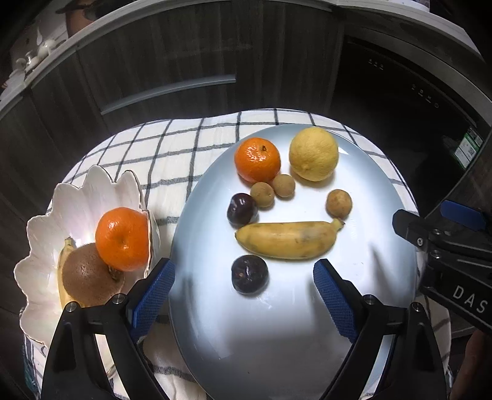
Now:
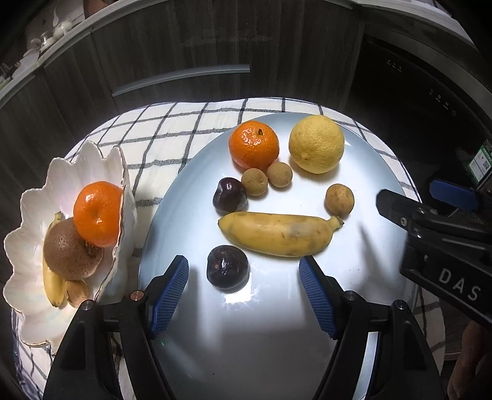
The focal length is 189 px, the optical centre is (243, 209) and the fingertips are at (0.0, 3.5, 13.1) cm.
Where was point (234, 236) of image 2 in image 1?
[252, 245]
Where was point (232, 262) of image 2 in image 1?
[255, 270]
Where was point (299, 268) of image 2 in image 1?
[314, 271]
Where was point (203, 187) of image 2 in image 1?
[214, 202]
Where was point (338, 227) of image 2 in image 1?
[340, 227]
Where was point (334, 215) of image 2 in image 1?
[336, 218]
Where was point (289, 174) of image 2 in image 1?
[292, 184]
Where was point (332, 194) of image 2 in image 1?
[332, 199]
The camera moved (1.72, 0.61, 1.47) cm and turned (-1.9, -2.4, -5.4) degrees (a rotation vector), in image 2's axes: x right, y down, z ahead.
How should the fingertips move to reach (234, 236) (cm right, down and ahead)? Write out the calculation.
In image 1: (252, 245)
Lens distortion: small
Without the rotation = (252, 245) rotated by (1.9, 2.4, 5.4) degrees = (257, 240)
Shift in x = 257 - 234 = 23 px
Pixels from centre = 257 - 243 = 14 px
Depth = (focal length * move right - pixels from centre * move ahead) / shift = (189 * 1.72 - 14 * 1.47) / 23 = (325.08 - 20.58) / 23 = 304.5 / 23 = 13.2 cm
Right of the camera = (x - centre x) * depth / focal length = (234 - 243) * 13.2 / 189 = -0.6 cm
Down from the camera = (y - centre y) * depth / focal length = (236 - 209) * 13.2 / 189 = 1.9 cm
Offset = (right, down, depth) - fingertips = (-0.6, 1.9, 13.2) - (0.0, 3.5, 13.1) = (-0.6, -1.6, 0.1) cm
Would closing now pinch that exact spot? maybe
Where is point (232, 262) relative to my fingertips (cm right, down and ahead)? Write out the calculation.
In image 1: (255, 270)
Lens distortion: small
Without the rotation = (255, 270) rotated by (1.9, 2.4, 5.4) degrees = (257, 265)
Shift in x = 257 - 232 = 25 px
Pixels from centre = 257 - 243 = 14 px
Depth = (focal length * move right - pixels from centre * move ahead) / shift = (189 * 1.72 - 14 * 1.47) / 25 = (325.08 - 20.58) / 25 = 304.5 / 25 = 12.2 cm
Right of the camera = (x - centre x) * depth / focal length = (232 - 243) * 12.2 / 189 = -0.7 cm
Down from the camera = (y - centre y) * depth / focal length = (262 - 209) * 12.2 / 189 = 3.4 cm
Offset = (right, down, depth) - fingertips = (-0.7, 3.4, 12.2) - (0.0, 3.5, 13.1) = (-0.7, -0.1, -0.9) cm
Would closing now pinch that exact spot? yes
